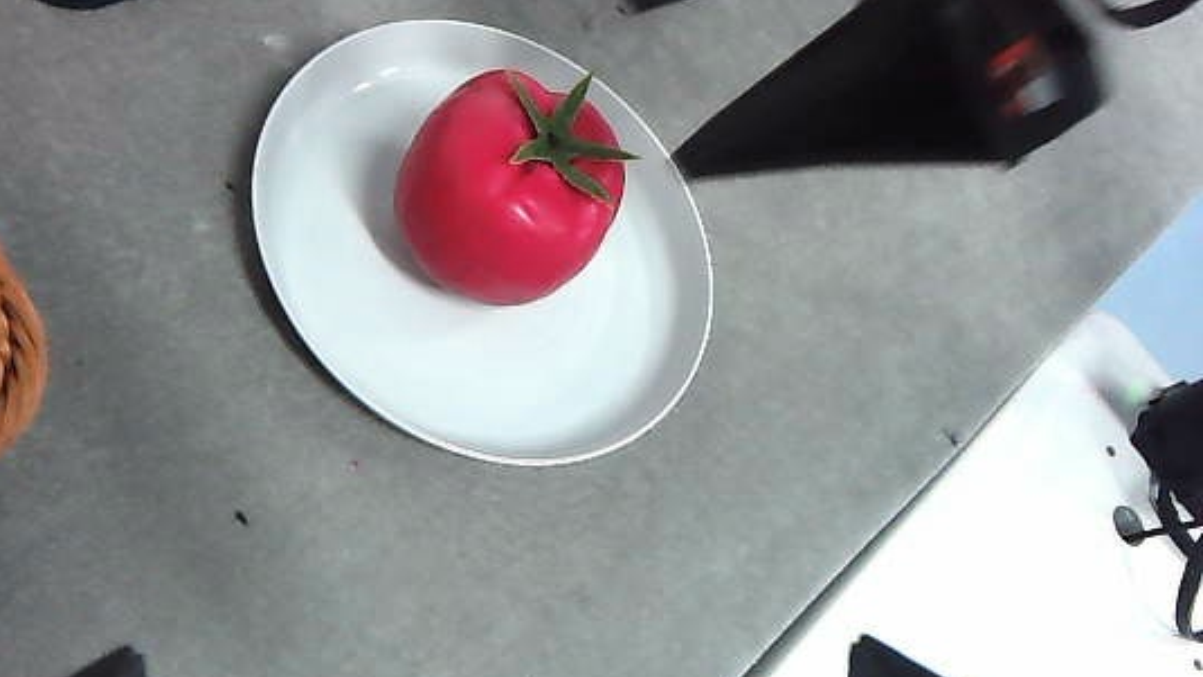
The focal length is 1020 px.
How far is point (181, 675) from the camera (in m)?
0.308
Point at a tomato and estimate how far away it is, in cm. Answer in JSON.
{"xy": [509, 190], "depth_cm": 34.0}
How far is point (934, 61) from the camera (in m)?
0.245
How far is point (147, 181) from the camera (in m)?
0.357
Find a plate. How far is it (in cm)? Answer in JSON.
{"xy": [486, 390], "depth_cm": 37.9}
